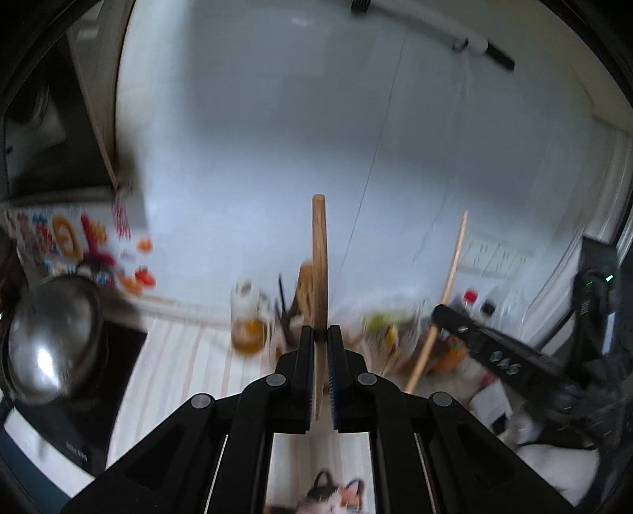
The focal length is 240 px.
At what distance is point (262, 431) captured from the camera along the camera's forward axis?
0.179ft

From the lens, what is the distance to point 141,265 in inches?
17.14

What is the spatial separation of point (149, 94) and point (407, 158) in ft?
1.39

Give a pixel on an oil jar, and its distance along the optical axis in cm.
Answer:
(247, 324), 43.8 cm

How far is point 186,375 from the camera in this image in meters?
0.42

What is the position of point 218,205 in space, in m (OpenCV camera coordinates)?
(-0.167, -0.106, 0.370)

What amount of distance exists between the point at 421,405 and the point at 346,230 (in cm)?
36.5

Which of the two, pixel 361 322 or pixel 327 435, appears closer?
pixel 327 435

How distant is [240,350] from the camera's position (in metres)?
0.49

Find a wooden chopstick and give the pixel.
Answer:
(318, 253)

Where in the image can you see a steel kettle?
(52, 336)

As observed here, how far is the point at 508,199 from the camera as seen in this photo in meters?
0.37

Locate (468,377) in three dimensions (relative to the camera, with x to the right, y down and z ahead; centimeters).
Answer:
(38.2, 27.8, 49.2)

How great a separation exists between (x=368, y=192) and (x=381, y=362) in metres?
0.34

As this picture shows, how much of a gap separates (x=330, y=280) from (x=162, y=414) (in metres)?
0.45

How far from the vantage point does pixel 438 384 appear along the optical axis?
1.684 feet

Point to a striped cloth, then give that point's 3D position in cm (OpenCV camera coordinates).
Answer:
[190,356], at (-28.6, 19.3, 45.9)

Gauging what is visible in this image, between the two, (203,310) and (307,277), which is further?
(203,310)

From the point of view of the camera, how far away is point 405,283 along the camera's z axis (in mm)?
501

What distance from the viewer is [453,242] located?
0.44m
